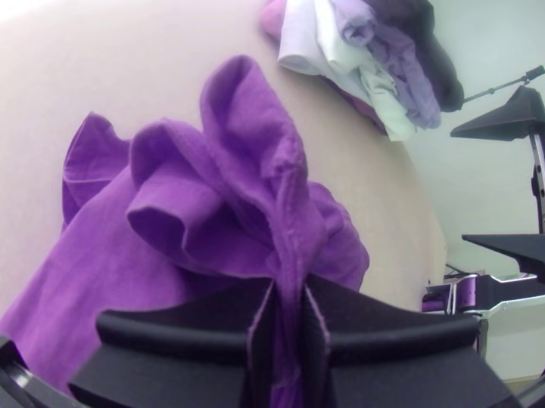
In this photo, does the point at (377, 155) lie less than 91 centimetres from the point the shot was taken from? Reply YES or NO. YES
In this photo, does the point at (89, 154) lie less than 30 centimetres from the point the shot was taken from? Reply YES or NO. YES
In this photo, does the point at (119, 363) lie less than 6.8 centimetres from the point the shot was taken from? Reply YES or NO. YES
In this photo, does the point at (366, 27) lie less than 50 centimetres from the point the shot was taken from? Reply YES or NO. YES
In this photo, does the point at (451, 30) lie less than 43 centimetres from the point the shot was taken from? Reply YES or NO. NO
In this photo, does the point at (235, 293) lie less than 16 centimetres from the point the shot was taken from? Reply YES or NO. YES
